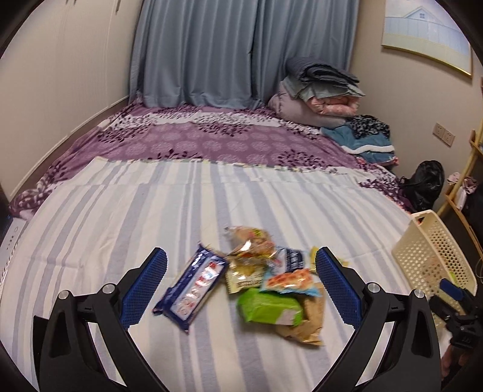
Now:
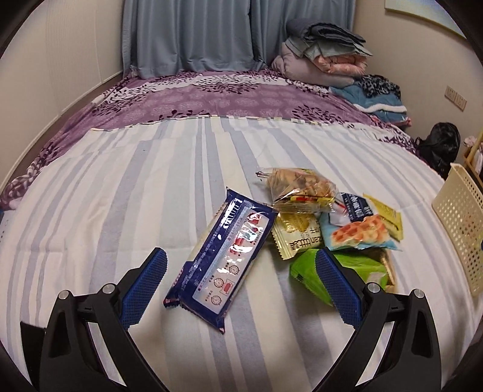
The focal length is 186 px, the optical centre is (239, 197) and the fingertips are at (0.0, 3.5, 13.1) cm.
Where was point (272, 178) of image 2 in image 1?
[233, 235]
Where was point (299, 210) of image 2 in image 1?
[245, 262]
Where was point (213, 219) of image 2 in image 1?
[188, 263]
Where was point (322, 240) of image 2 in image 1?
[263, 282]
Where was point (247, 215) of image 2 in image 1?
[209, 262]
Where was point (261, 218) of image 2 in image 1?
[217, 265]
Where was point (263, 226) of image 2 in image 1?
[218, 270]
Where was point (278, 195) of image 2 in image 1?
[234, 248]
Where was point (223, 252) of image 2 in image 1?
[191, 284]
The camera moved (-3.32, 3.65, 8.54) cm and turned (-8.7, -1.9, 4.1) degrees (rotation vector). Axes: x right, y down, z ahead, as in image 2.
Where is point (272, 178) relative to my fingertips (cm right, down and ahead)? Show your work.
Same point in image 1: (233, 235)
Lens distortion: small
With the camera's turn undone = (233, 235) rotated by (8.7, 1.9, -4.1) degrees = (241, 206)
Shift in x = 241 - 272 = -31 px
Pixels from centre = 241 - 239 = 2 px
Depth = (focal length * move right - pixels from centre * move ahead) / shift = (186 * (-3.32) - 2 * 8.54) / (-31) = (-617.52 - 17.08) / (-31) = -634.6 / (-31) = 20.5 cm
Right of the camera = (x - centre x) * depth / focal length = (272 - 239) * 20.5 / 186 = 3.6 cm
Down from the camera = (y - centre y) * depth / focal length = (178 - 197) * 20.5 / 186 = -2.1 cm
Offset = (right, down, depth) - fingertips = (3.6, -2.1, 20.5) - (0.0, 3.5, 13.1) = (3.6, -5.6, 7.4) cm
Between the fingers? no
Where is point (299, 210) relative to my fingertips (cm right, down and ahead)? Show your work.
Same point in image 1: (245, 262)
Lens distortion: small
With the camera's turn undone = (245, 262) rotated by (8.7, 1.9, -4.1) degrees = (254, 231)
Shift in x = 254 - 299 = -45 px
Pixels from centre = 254 - 239 = 15 px
Depth = (focal length * move right - pixels from centre * move ahead) / shift = (186 * (-3.32) - 15 * 8.54) / (-45) = (-617.52 - 128.1) / (-45) = -745.62 / (-45) = 16.6 cm
Right of the camera: about 5.6 cm
Down from the camera: about 1.2 cm
Offset = (right, down, depth) - fingertips = (5.6, 1.2, 16.6) - (0.0, 3.5, 13.1) = (5.6, -2.3, 3.5) cm
Between the fingers? no
